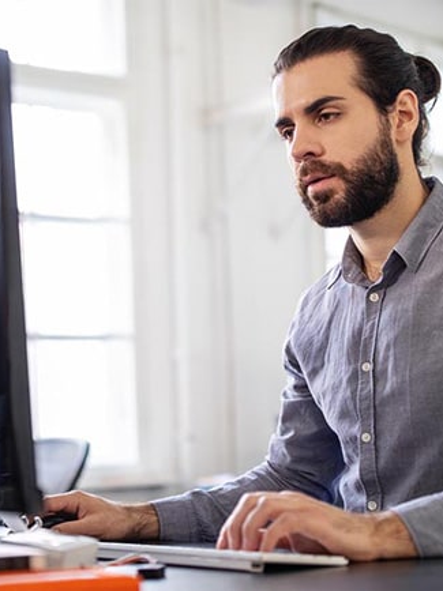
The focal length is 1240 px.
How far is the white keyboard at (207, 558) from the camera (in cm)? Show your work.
Edge pixels: (98, 551), (343, 566)
Actual size ≈ 21.0 cm
Size in pixels = √((343 - 98)² + (566 - 551)²) = 245 px
Distance from the camera = focal length · actual size / size in pixels = 1240 · 21.0 / 245 = 106.3 cm
